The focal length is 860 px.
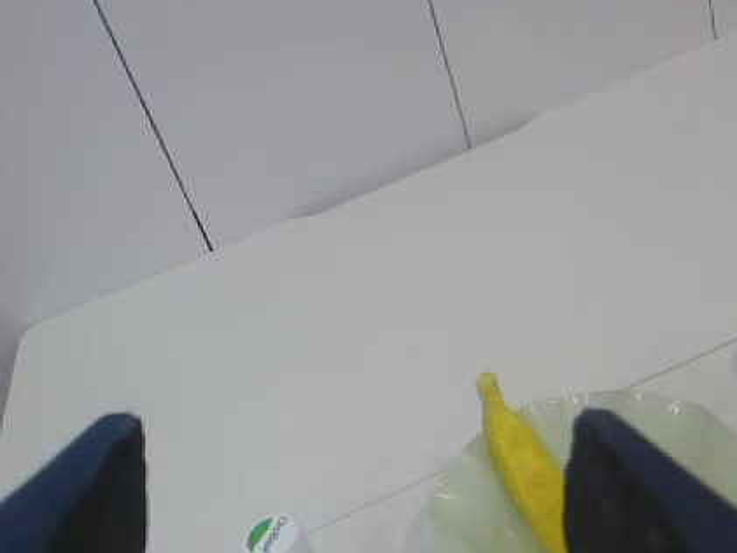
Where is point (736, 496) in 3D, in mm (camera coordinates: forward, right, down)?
(545, 224, 134)

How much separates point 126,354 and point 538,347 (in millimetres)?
495

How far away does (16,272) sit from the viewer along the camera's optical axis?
3.678ft

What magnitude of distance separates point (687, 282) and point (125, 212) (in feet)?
2.285

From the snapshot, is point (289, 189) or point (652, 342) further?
point (289, 189)

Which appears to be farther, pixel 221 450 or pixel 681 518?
pixel 221 450

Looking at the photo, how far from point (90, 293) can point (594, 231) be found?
666mm

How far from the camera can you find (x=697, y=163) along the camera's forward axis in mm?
980

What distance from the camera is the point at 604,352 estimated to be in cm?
75.4

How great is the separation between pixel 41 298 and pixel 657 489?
3.783 feet

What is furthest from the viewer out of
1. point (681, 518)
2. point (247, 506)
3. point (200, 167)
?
point (200, 167)

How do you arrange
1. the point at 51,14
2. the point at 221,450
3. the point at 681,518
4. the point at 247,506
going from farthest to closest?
1. the point at 51,14
2. the point at 221,450
3. the point at 247,506
4. the point at 681,518

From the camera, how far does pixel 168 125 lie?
1084 millimetres

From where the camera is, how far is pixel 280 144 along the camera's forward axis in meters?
1.141

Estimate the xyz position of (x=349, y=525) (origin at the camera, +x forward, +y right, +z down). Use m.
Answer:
(0.671, -0.015, 0.192)

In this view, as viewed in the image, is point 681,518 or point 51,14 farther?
point 51,14

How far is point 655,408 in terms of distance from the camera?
1.998ft

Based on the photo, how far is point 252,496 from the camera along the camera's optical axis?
0.733 meters

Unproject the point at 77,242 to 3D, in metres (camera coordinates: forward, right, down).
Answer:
(1.126, -0.384, -0.045)

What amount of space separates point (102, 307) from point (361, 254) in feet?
1.210

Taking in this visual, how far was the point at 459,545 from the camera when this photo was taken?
22.51 inches

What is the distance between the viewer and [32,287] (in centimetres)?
113.8

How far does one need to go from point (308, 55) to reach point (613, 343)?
22.05 inches
